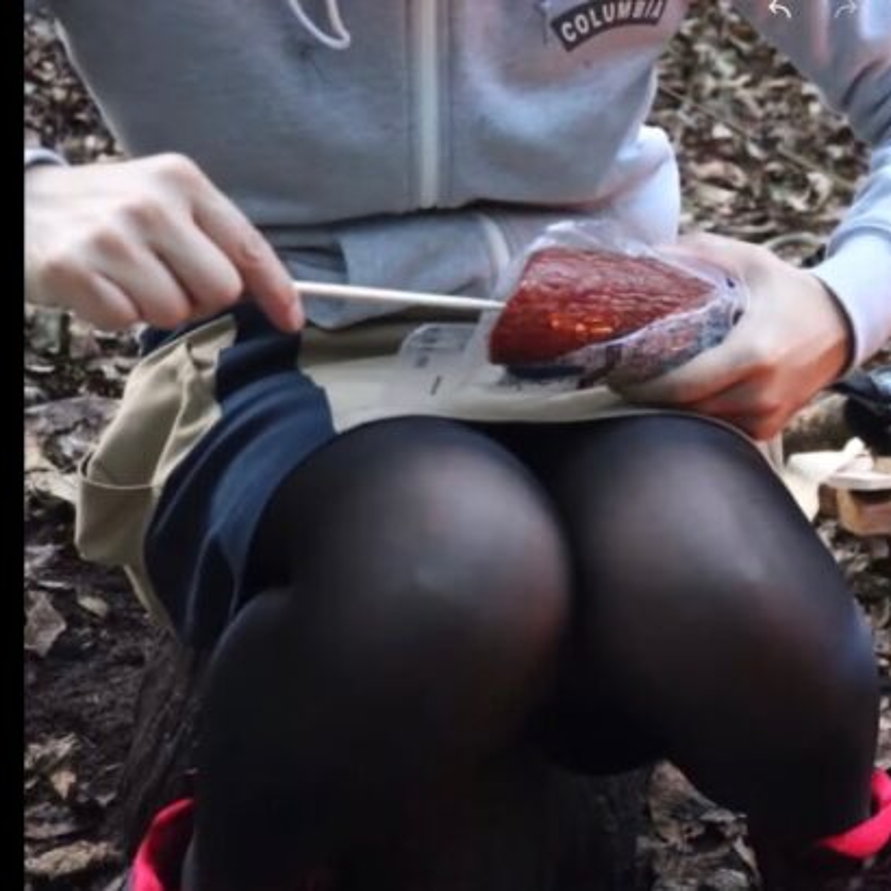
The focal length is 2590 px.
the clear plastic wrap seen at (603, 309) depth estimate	1.73 meters
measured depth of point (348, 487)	1.64 meters
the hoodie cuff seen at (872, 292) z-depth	1.84 meters
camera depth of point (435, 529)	1.61 meters
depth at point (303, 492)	1.66 meters
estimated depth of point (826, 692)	1.67 meters
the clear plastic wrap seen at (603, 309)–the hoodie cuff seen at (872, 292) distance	0.22 meters
